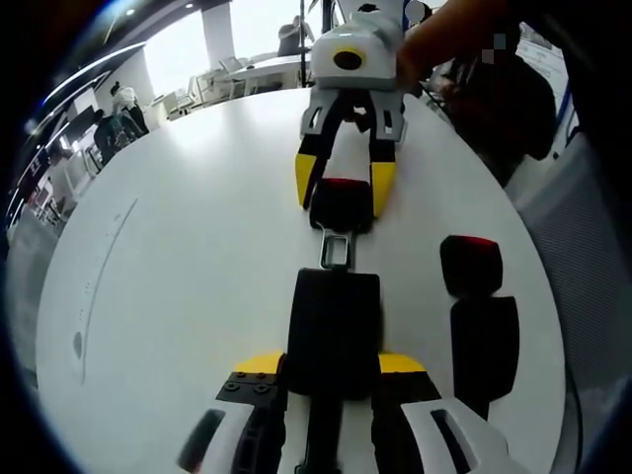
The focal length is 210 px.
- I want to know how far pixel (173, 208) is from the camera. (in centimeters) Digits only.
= 19.8
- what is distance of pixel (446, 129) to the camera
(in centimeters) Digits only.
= 30.2
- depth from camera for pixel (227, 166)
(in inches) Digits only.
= 9.1
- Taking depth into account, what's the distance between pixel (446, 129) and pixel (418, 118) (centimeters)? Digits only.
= 6.2
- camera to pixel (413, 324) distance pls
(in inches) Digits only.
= 5.1
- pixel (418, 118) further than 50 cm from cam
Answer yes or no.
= No
